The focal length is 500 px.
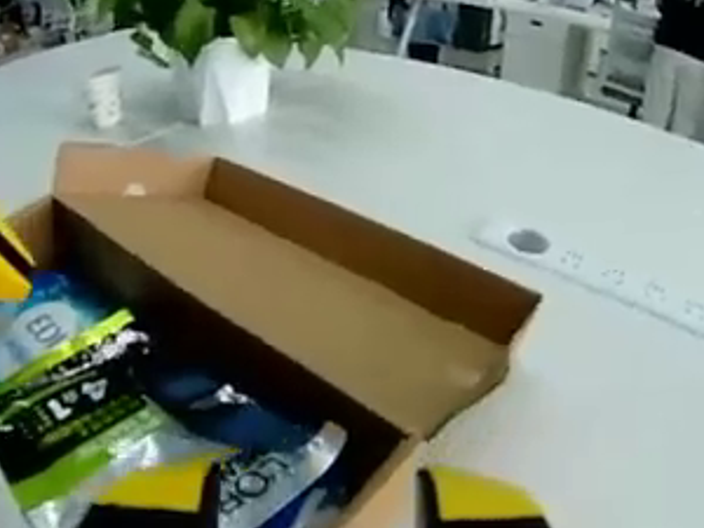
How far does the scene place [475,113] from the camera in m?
0.74

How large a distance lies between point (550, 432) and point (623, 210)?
13.48 inches

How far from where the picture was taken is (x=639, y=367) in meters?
0.31

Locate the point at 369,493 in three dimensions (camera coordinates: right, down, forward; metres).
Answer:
(0.006, 0.072, 0.142)

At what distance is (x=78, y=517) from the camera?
5.56 inches

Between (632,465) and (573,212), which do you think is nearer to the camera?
(632,465)

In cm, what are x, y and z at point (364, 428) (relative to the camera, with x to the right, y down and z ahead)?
(0.5, 6.2, 17.8)

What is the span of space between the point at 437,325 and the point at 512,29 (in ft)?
9.98

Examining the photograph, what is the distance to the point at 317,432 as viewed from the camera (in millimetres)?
189

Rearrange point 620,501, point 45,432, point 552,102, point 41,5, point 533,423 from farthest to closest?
point 41,5 → point 552,102 → point 533,423 → point 620,501 → point 45,432

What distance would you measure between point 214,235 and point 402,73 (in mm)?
725

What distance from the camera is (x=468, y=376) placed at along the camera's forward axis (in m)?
0.23

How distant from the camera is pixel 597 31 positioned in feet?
8.68

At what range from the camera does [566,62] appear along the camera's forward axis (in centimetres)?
271.2

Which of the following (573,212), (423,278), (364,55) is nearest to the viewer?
(423,278)

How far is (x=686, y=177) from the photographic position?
60.3 centimetres

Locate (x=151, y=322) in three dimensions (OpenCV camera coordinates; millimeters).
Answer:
(-110, 34, 256)

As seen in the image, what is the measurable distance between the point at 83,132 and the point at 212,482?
0.70 m

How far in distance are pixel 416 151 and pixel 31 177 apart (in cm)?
48.8

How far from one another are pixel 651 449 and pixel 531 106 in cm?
69.0

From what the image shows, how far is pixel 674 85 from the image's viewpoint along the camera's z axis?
2116 millimetres

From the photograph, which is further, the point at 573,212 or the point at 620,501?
the point at 573,212

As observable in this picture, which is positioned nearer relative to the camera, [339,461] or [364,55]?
[339,461]
